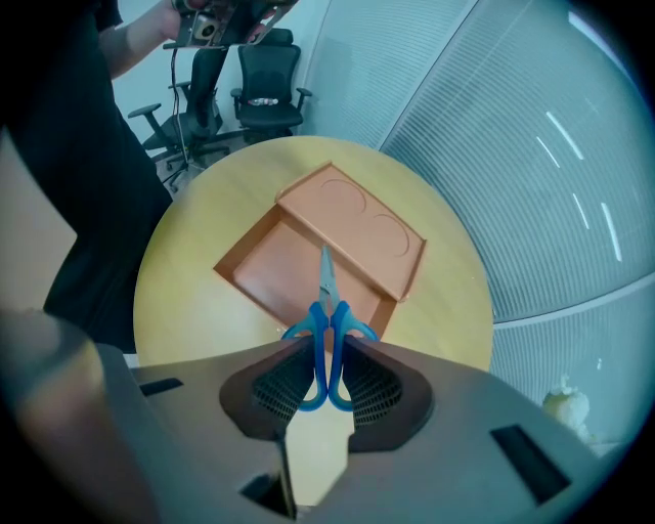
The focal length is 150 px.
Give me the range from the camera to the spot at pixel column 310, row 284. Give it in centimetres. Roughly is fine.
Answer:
25
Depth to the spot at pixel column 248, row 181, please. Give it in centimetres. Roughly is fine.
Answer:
29
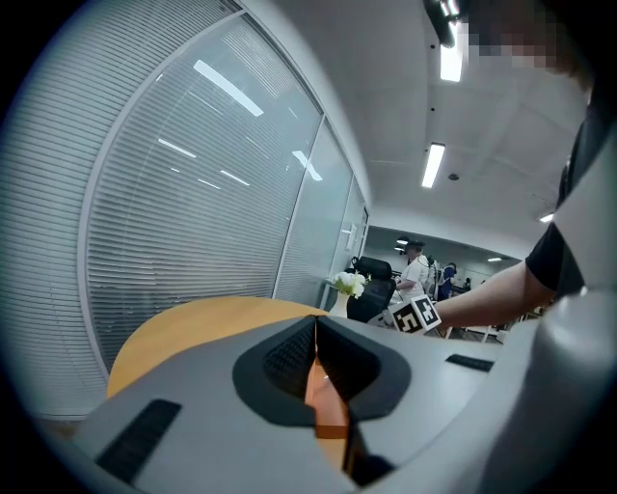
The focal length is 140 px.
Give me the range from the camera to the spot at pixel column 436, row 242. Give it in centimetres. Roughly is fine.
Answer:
388
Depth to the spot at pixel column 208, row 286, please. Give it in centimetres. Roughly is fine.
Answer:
66
